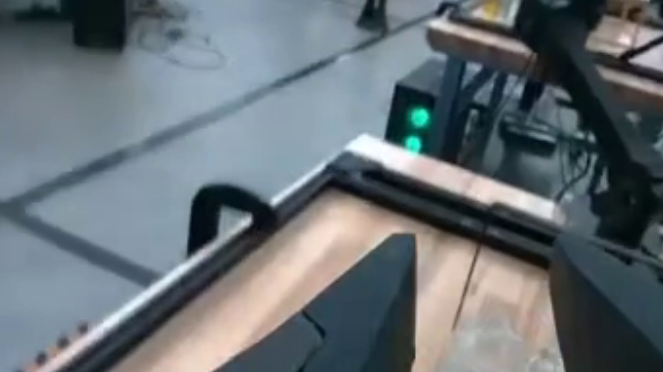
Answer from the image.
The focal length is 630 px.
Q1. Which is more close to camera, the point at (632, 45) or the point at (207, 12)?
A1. The point at (632, 45).

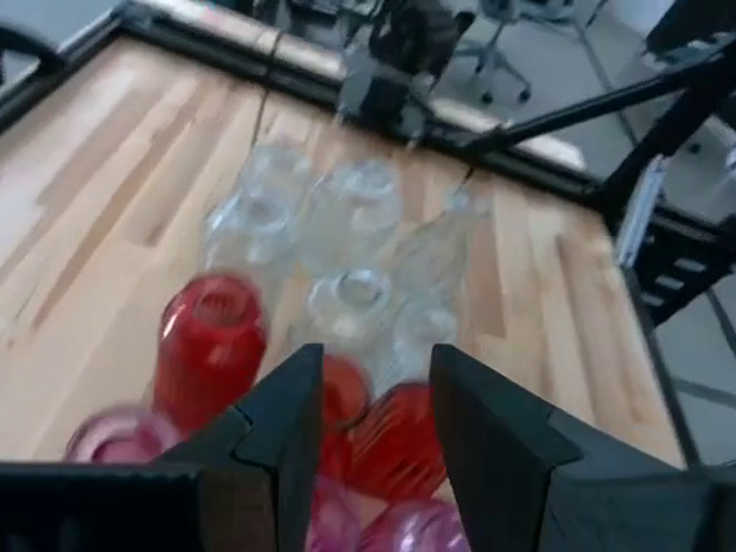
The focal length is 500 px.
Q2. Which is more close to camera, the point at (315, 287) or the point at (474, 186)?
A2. The point at (315, 287).

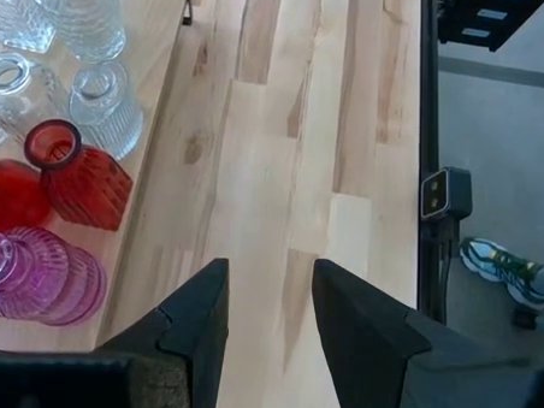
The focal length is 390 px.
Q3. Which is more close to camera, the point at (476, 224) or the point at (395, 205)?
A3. The point at (395, 205).

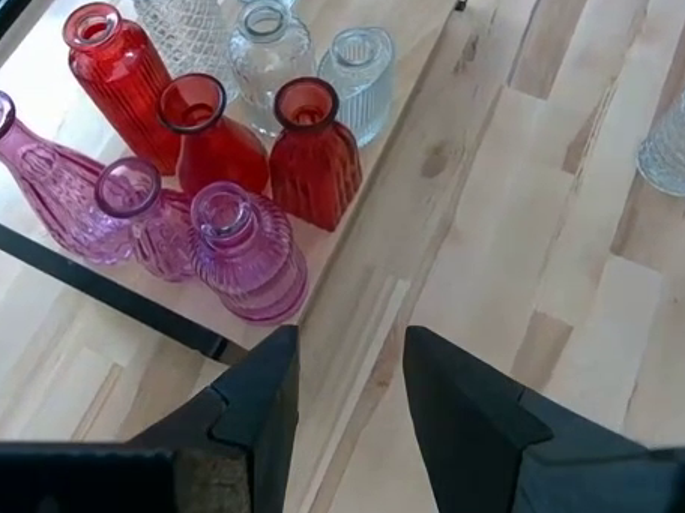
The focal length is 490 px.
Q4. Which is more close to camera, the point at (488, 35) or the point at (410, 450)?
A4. The point at (410, 450).

